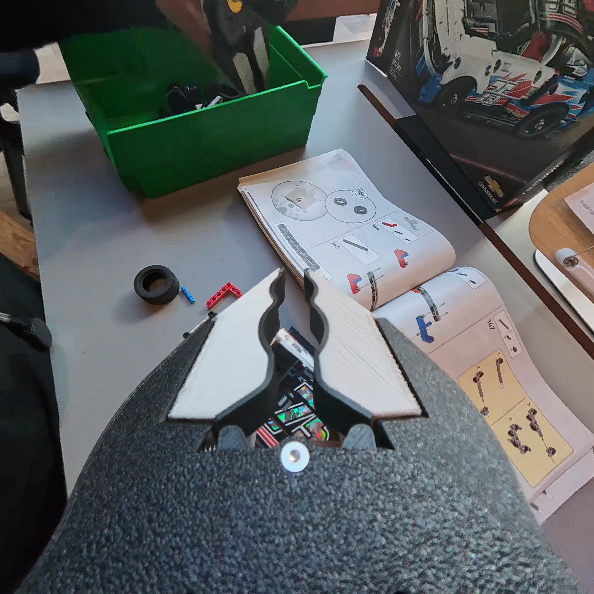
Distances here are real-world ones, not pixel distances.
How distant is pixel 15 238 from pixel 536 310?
132.0 cm

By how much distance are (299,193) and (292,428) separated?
304mm

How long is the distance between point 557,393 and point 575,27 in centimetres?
40.8

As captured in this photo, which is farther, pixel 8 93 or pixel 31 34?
pixel 8 93

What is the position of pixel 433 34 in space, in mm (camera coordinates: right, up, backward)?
(226, 434, -413)

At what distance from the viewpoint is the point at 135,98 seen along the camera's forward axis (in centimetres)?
39.8

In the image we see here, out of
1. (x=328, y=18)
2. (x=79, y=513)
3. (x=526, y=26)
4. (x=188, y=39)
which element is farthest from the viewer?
(x=328, y=18)

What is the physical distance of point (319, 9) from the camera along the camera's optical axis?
509 millimetres

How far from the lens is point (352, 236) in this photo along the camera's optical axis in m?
0.32

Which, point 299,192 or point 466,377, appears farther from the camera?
point 299,192

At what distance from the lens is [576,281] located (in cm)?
28.5

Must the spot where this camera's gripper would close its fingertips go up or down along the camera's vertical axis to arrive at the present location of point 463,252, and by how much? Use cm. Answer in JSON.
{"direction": "up", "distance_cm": 5.1}

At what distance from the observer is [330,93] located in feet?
1.60

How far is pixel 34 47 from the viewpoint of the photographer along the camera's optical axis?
12.32 inches

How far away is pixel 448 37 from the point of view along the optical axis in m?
0.39

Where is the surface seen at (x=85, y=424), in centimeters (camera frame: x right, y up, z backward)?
(-20.5, -12.3, -24.1)

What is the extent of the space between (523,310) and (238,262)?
387 millimetres

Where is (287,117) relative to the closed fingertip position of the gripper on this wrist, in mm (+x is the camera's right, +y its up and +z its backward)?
(-13, 240, -199)

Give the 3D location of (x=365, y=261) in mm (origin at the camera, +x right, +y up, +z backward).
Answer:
(80, 42, -293)

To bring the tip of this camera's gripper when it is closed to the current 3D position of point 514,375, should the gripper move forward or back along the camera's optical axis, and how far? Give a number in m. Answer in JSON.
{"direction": "forward", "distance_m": 0.140}

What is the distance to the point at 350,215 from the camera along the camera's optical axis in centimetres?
34.7

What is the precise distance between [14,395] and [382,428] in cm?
30.9

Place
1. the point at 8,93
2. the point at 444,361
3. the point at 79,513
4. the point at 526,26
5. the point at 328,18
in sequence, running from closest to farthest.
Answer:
the point at 79,513, the point at 444,361, the point at 526,26, the point at 328,18, the point at 8,93

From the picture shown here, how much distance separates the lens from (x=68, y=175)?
354 mm

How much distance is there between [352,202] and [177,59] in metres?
0.36

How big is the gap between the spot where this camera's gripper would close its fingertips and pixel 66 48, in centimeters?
46.5

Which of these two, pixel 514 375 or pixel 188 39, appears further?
pixel 188 39
